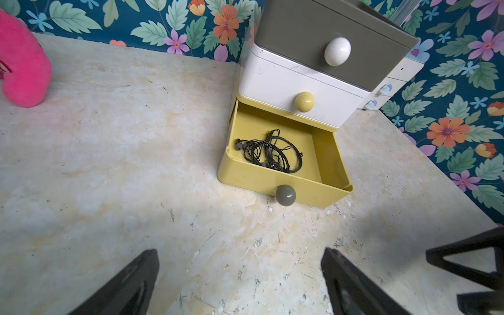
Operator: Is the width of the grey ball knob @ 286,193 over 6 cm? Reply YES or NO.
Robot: NO
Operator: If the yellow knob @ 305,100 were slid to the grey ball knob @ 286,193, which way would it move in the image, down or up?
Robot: down
